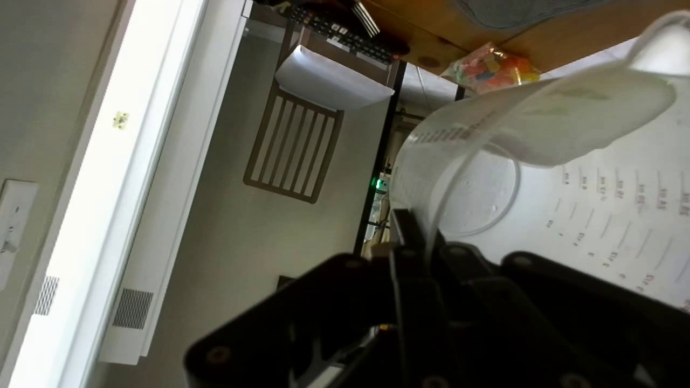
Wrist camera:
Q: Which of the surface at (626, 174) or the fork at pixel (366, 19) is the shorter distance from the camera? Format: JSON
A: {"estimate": "surface at (626, 174)"}
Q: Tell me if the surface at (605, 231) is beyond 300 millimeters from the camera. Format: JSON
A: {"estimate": false}
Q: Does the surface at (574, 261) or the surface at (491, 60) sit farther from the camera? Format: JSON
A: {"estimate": "surface at (491, 60)"}
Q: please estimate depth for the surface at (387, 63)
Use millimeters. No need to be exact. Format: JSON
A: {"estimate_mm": 531}
